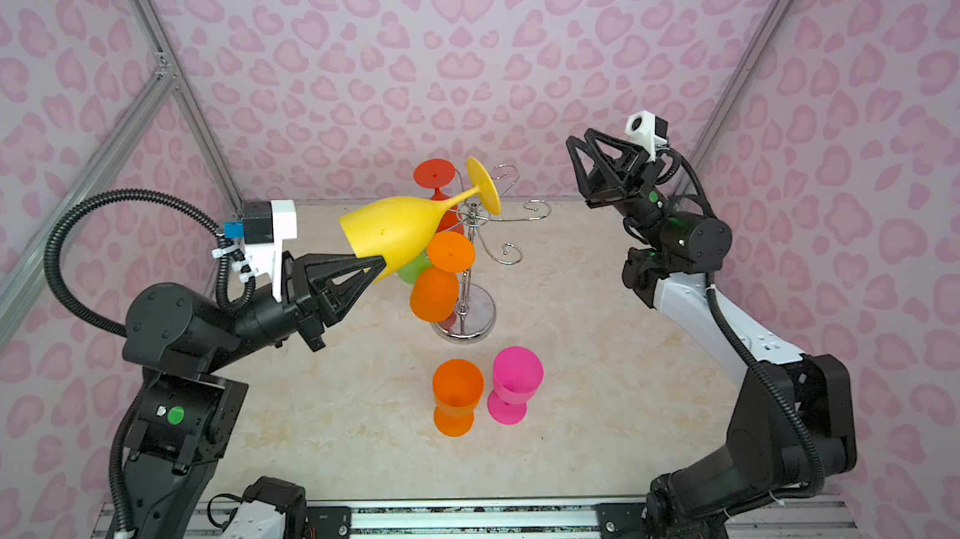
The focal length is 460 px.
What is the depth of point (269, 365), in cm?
93.6
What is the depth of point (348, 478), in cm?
80.8
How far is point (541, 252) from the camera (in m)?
1.122
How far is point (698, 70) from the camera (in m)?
0.983
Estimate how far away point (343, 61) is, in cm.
96.8
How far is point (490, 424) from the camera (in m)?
0.863
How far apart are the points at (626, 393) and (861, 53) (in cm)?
69.5
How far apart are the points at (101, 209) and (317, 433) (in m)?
0.614
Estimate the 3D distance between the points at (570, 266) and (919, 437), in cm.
61.5
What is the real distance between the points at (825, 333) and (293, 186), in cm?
118.7
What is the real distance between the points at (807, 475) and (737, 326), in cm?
15.1
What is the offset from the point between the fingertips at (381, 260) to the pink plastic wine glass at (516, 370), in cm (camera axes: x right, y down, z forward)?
19.2, 19.5, 27.7
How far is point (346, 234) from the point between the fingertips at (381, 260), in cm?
4.5
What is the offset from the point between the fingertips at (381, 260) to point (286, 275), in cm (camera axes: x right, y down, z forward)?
-9.0, 1.4, -3.0
